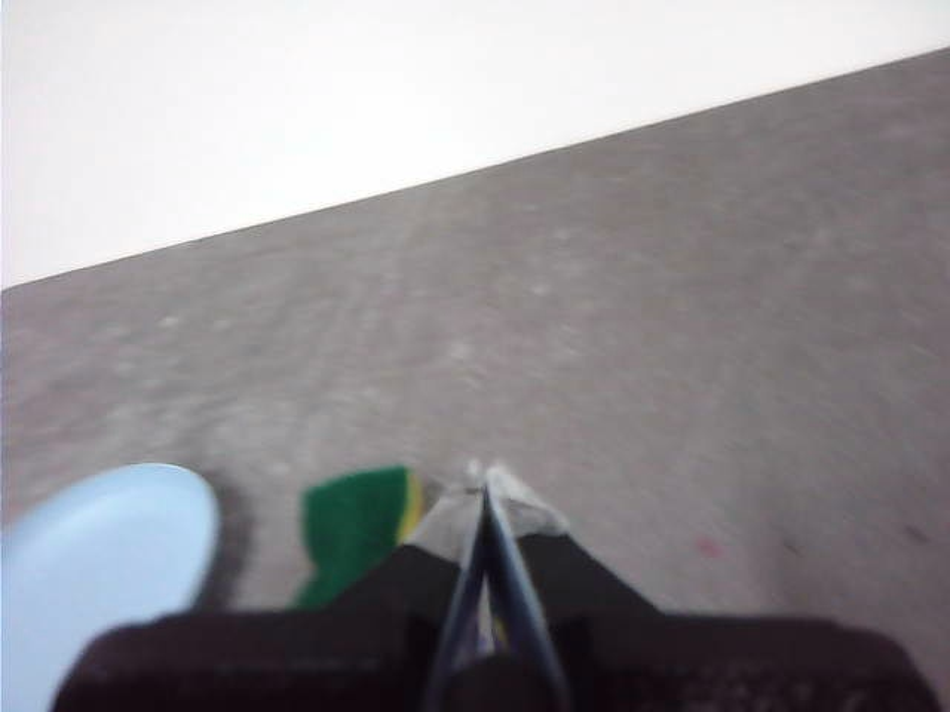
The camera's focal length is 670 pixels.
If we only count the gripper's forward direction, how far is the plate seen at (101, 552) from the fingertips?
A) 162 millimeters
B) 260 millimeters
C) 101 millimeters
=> B
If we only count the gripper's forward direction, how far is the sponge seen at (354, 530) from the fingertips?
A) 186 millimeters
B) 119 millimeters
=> A
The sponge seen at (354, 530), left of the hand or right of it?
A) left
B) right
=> A
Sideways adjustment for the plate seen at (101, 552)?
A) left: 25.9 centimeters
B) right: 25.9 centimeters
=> A
